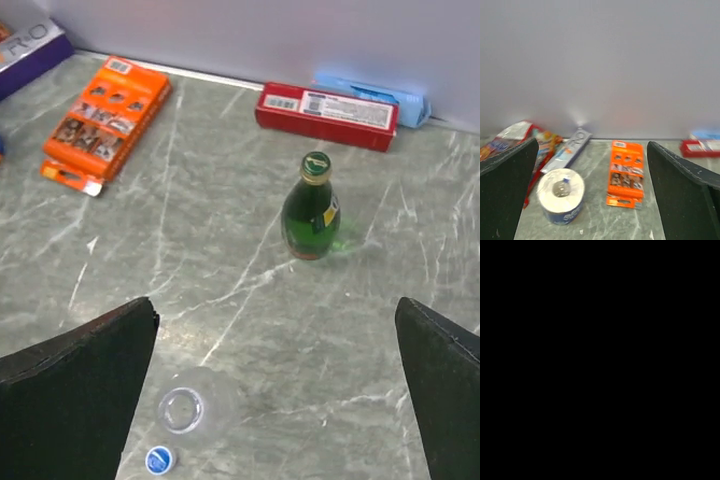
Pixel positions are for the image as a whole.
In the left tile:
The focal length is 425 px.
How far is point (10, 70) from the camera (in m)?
0.60
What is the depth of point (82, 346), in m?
0.10
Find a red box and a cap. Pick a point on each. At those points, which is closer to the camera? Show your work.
Red box: at (328, 108), depth ≈ 56.2 cm
Cap: at (161, 460), depth ≈ 45.4 cm
Depths: 45.4 < 56.2
Closer: cap
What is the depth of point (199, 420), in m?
0.30
